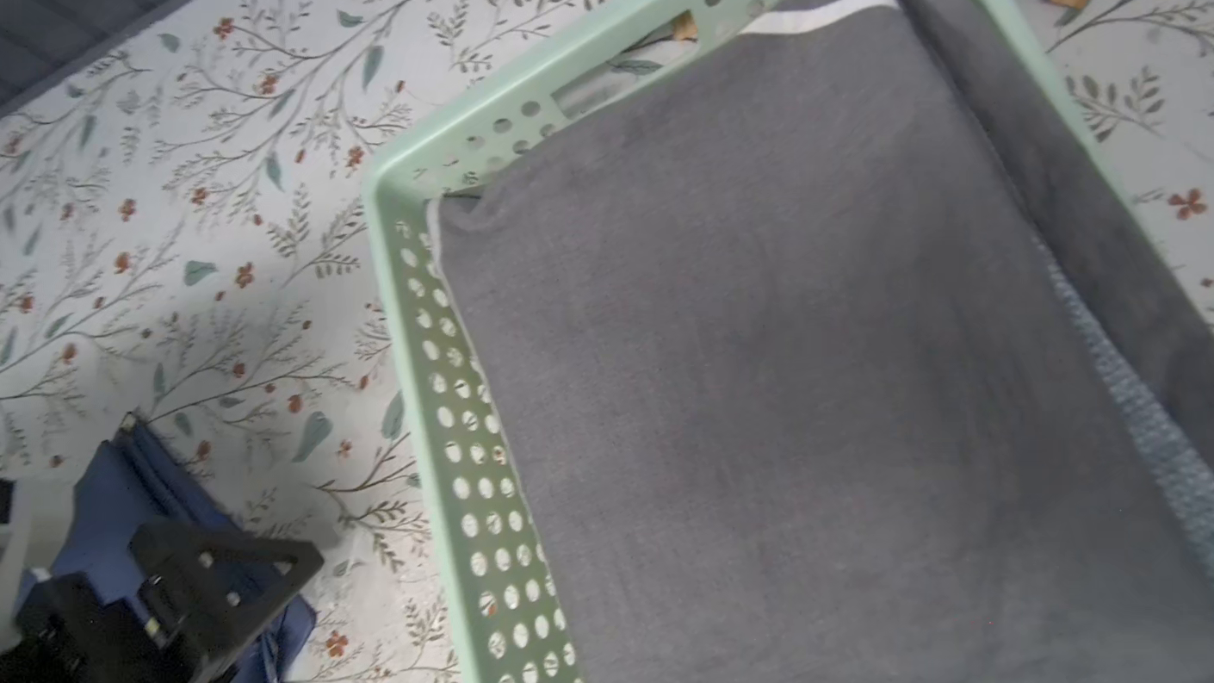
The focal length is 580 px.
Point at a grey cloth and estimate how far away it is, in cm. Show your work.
Pixel: (840, 487)
Endpoints: (567, 612), (1116, 412)
Apparent span = √((1116 - 567)² + (612 - 412)²) = 584 px
Real span ≈ 18.9 cm
Distance = focal length × real span / apparent span = 580 × 18.9 / 584 = 18.8 cm
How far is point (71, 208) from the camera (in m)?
0.462
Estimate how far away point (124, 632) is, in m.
0.227
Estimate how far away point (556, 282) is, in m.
0.222
